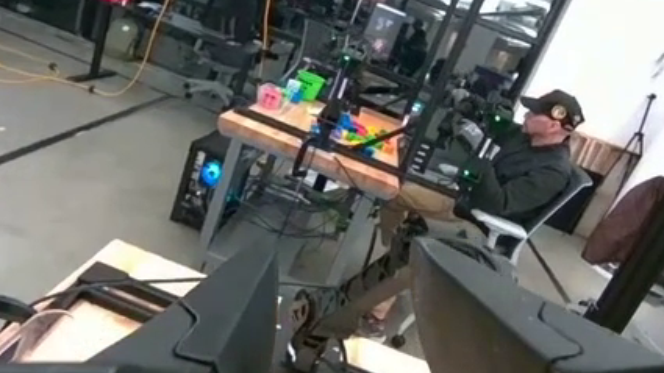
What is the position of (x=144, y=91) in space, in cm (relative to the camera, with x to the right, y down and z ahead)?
(-171.2, -86.9, 449.5)

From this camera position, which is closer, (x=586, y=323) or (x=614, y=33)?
(x=586, y=323)

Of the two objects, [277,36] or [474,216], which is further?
[277,36]

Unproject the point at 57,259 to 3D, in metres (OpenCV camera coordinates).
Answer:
(-1.172, 0.313, 2.088)

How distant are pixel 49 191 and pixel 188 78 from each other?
2454mm

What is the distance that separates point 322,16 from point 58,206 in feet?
9.344

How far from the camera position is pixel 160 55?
15.324ft

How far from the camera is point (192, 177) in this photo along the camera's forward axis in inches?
101.04

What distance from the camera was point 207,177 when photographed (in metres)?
2.544

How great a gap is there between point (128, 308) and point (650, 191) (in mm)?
3063

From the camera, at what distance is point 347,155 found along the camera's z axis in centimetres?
201.2

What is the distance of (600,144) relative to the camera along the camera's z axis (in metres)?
4.416

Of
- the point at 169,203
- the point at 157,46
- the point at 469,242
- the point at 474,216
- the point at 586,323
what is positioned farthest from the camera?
the point at 157,46

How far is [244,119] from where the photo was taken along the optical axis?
1.998 metres

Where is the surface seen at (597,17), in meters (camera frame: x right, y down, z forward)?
(2.062, -1.317, 4.010)

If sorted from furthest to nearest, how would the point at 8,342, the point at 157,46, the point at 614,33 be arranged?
the point at 157,46
the point at 614,33
the point at 8,342

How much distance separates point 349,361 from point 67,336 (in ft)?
1.470

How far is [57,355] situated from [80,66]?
4364mm

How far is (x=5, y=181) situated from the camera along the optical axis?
2.453 m

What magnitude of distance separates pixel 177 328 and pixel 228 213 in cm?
262.6

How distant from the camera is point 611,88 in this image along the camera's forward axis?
4139 mm

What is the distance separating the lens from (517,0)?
169.01 inches
